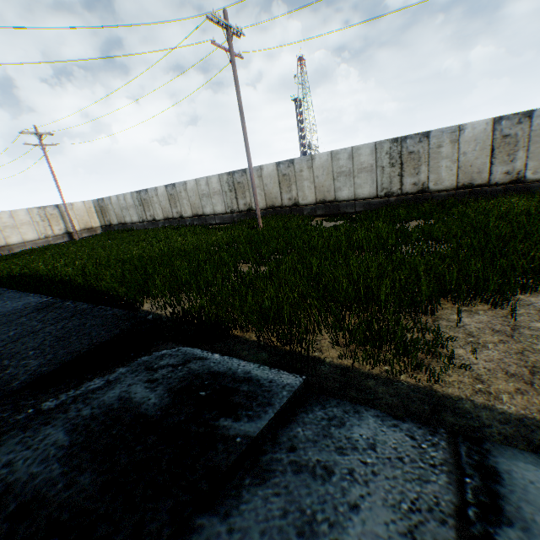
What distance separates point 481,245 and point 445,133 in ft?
29.3

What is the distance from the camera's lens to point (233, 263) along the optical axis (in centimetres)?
923

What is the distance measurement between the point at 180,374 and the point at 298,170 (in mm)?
15660

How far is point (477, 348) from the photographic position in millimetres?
3736

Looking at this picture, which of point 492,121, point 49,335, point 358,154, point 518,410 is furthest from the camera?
point 358,154

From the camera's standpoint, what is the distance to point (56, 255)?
17.3 metres

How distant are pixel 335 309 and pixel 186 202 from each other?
20.5 m

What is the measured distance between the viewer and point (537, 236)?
688 centimetres

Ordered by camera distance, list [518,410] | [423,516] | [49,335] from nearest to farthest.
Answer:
[423,516], [518,410], [49,335]

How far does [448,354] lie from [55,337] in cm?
619

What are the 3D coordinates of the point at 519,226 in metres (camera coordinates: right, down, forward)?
(7.16, -1.25, 7.75)

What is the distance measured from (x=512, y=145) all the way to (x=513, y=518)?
50.2 feet

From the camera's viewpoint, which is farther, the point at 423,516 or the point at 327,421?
the point at 327,421

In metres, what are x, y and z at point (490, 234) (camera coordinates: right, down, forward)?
(6.37, -1.04, 7.79)

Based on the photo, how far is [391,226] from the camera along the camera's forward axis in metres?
9.82

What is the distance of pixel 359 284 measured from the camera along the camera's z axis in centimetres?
535

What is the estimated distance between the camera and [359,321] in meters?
4.50

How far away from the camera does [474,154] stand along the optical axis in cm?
1259

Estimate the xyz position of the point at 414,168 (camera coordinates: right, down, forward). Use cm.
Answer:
(746, -524, 1392)

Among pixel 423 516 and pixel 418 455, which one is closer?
pixel 423 516

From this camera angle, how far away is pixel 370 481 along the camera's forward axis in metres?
2.07

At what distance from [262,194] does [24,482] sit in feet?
59.4

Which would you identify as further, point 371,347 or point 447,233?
point 447,233
